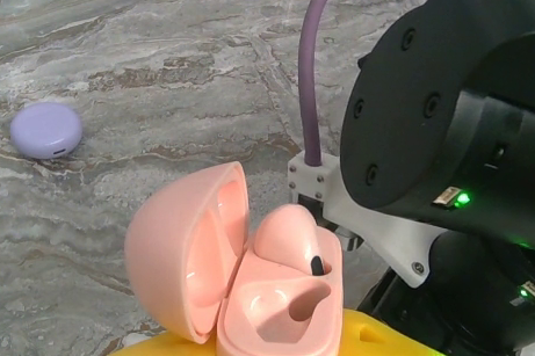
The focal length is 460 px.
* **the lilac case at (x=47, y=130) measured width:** 0.05 meters
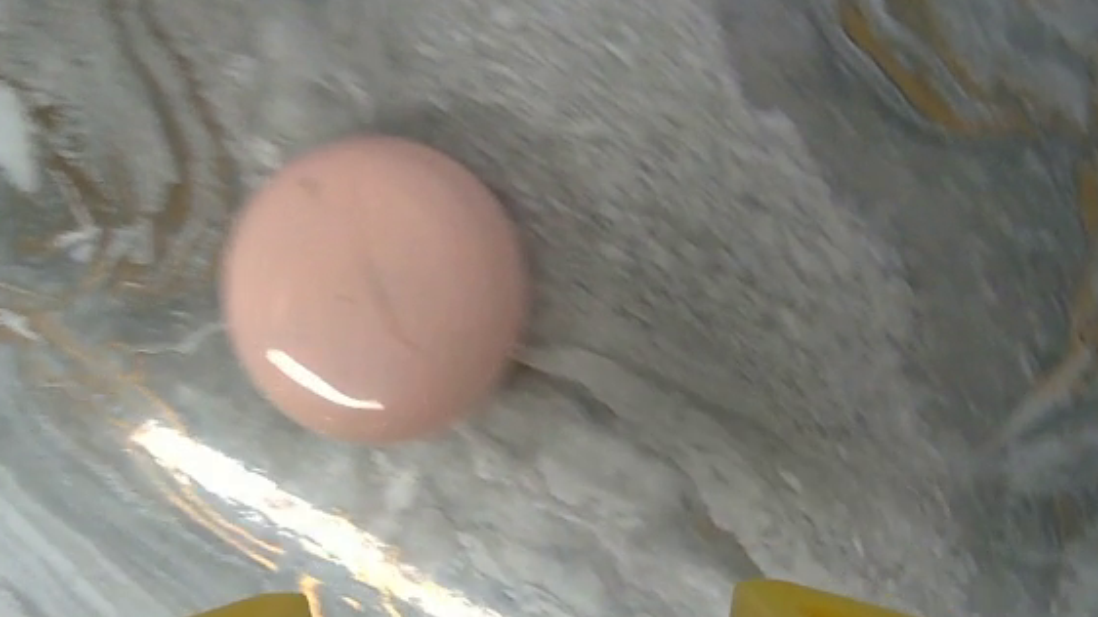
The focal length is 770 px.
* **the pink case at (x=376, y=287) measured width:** 0.05 meters
